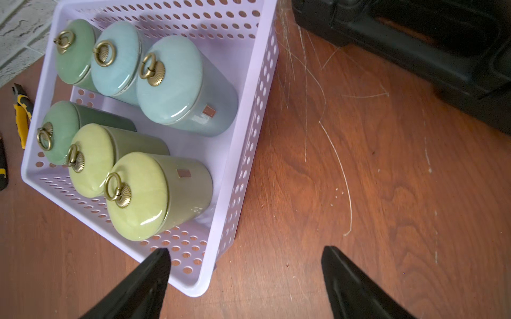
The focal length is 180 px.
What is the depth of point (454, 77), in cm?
12.7
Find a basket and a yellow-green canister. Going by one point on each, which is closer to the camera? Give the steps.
Basket: pixel (229, 29), depth ~ 20.9 cm
Yellow-green canister: pixel (158, 188), depth ~ 16.3 cm
Compare the depths: 16.3 < 20.9
Closer to the camera: yellow-green canister
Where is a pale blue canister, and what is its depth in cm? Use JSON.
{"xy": [187, 95], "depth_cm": 15.7}
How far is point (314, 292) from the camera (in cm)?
18.4
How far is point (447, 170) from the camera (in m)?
0.152
